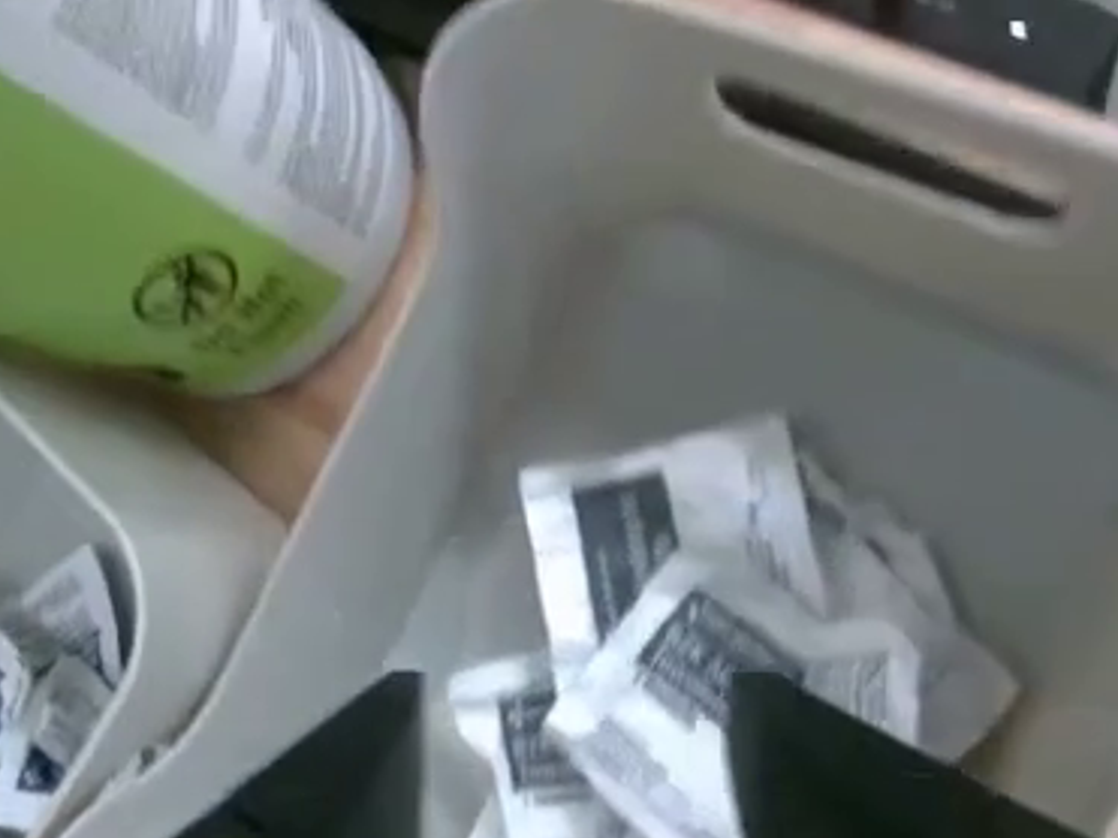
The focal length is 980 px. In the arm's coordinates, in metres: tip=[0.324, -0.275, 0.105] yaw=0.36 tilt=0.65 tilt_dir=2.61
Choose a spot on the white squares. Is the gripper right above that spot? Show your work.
White squares: pixel (703, 706)
Where the gripper would land: (770, 685)
Offset right in the picture ≈ -0.009 m
Offset up in the picture ≈ -0.003 m
Picture right, in the arm's axes = (cos(yaw), sin(yaw)) = (cos(0.36), sin(0.36)) = (0.936, 0.352)
Picture up, in the arm's axes = (-sin(yaw), cos(yaw)) = (-0.352, 0.936)
Move = offset right × picture right + offset up × picture up = -0.009 × (0.936, 0.352) + (-0.003) × (-0.352, 0.936) = (-0.007, -0.006) m
New position = tip + move = (0.324, -0.275) + (-0.007, -0.006) = (0.317, -0.281) m
Distance to move = √((-0.007)² + (-0.006)²) = 0.009 m
Lined up (within 0.02 m)? 0.009 < 0.02, so yes
